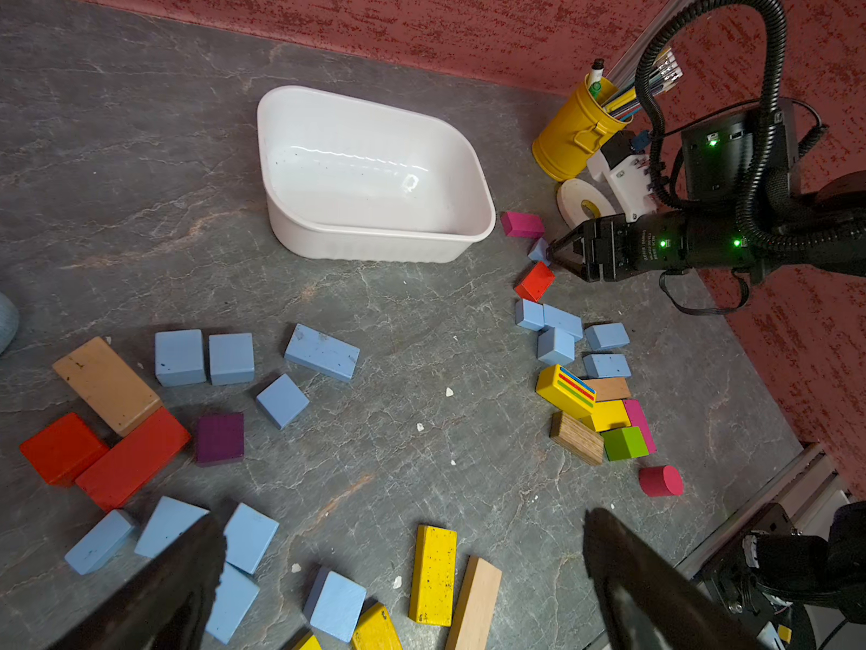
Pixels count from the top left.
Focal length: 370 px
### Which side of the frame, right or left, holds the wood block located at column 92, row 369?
Left

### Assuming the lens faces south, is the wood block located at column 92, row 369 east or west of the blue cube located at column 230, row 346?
East

